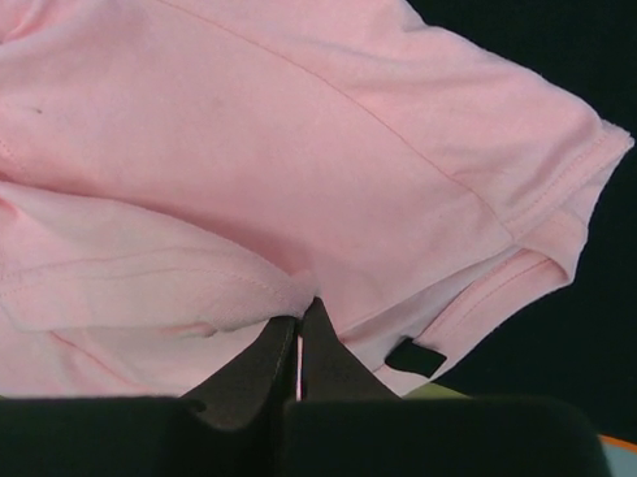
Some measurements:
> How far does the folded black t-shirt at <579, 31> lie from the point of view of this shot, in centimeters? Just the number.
19.7
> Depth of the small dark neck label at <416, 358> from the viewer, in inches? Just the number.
8.3
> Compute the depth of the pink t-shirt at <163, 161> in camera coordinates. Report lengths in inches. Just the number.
7.9
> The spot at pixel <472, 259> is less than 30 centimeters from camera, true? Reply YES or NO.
YES
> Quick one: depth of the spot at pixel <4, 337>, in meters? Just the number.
0.226
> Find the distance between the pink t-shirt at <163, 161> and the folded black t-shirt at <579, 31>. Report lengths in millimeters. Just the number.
169
